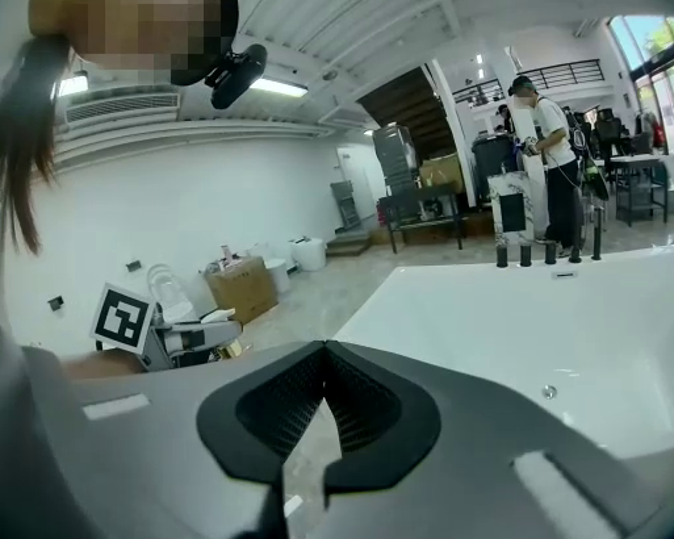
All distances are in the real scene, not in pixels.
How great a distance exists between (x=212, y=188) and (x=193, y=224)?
0.58 m

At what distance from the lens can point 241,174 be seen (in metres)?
2.67

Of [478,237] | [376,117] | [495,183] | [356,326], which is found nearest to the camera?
[356,326]

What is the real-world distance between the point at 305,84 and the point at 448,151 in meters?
2.64

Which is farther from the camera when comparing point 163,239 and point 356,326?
point 163,239

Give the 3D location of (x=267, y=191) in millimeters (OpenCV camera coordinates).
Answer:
(-1166, -1295, 3036)

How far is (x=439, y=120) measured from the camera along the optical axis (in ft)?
9.95

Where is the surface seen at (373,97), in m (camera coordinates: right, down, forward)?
(0.695, -3.028, 2.765)

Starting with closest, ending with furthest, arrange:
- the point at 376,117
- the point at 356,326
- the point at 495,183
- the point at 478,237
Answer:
1. the point at 356,326
2. the point at 495,183
3. the point at 478,237
4. the point at 376,117

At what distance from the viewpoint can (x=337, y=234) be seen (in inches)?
168.89

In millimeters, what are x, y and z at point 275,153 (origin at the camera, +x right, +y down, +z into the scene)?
(-1108, -2075, 3100)

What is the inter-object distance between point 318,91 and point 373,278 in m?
3.02

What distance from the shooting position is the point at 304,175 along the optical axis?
3.61 meters

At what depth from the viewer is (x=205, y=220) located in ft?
7.72

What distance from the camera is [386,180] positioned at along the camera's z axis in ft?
10.18

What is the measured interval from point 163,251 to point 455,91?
9253 millimetres

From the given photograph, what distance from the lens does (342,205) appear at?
13.518 ft

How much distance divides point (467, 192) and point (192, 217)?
3.87m

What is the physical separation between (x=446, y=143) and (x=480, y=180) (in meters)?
1.67

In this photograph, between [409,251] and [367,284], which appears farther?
[409,251]

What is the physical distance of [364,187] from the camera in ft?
16.68

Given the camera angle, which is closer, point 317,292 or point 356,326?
point 356,326

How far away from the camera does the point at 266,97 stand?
7.296 feet
